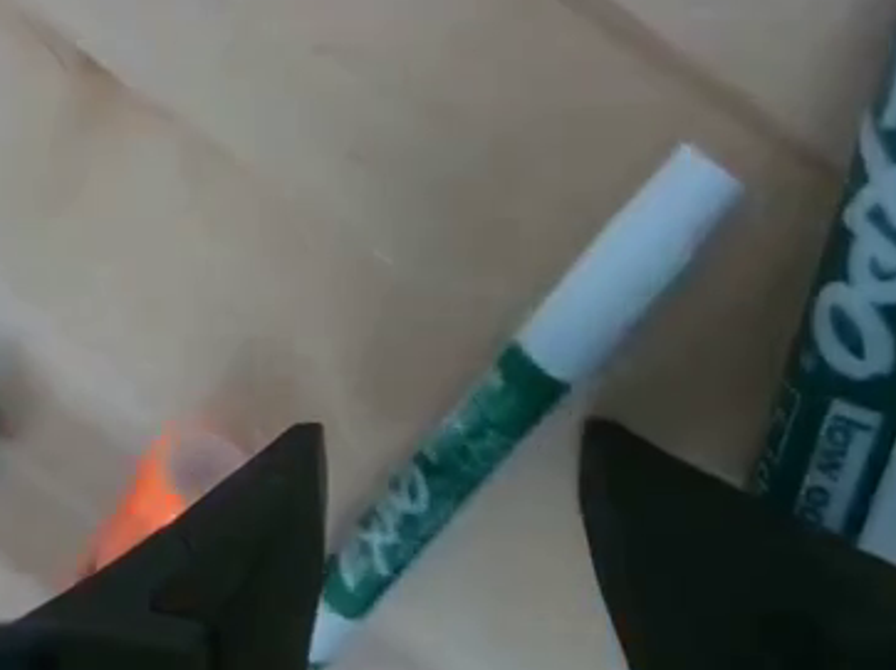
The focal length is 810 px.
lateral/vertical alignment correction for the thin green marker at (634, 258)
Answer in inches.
Right: 1 in, up: 1 in.
